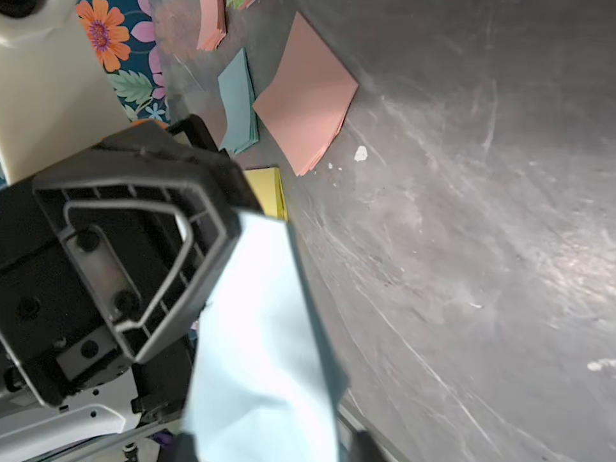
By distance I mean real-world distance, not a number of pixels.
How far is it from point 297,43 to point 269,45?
0.141 feet

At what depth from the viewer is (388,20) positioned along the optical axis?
219 millimetres

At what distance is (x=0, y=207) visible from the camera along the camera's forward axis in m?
0.124

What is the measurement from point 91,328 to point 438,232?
6.52 inches

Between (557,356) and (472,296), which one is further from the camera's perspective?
(472,296)

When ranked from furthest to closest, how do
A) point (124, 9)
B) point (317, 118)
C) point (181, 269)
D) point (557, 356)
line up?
point (124, 9) > point (317, 118) > point (557, 356) > point (181, 269)

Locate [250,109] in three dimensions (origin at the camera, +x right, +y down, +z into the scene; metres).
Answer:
(-0.052, -0.101, 0.375)

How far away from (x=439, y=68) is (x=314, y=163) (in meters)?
0.122

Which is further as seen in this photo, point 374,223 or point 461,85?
point 374,223

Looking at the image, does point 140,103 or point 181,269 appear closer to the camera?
point 181,269

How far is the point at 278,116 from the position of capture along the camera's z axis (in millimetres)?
336

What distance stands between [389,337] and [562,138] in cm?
15.4

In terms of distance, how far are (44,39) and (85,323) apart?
90 millimetres

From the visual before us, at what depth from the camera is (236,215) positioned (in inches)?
3.75

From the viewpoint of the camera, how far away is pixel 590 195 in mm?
163

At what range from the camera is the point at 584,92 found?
15.5cm

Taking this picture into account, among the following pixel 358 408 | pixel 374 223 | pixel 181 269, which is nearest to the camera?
pixel 181 269

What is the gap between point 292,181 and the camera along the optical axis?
13.58 inches

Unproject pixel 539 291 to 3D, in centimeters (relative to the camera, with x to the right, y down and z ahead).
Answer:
(9.1, 2.2, 18.8)

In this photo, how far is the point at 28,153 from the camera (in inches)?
5.33

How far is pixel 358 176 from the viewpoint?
0.270m

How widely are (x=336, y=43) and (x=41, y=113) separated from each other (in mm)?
176

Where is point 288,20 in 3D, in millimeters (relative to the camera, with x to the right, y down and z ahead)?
(-15, -137, 295)
